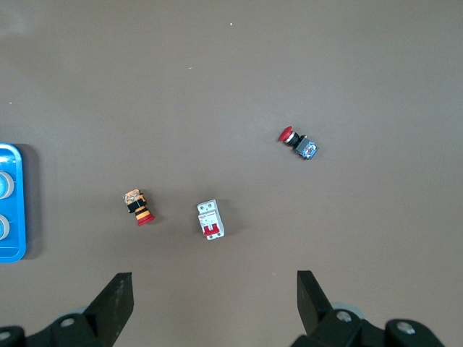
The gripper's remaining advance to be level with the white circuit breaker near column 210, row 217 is 0.395 m.
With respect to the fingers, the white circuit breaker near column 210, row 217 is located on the left.
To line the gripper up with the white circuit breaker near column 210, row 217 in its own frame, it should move 0.032 m to the left and 0.072 m down.
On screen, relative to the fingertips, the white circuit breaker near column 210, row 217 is higher.
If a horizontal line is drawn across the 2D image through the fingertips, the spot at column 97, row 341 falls below it.
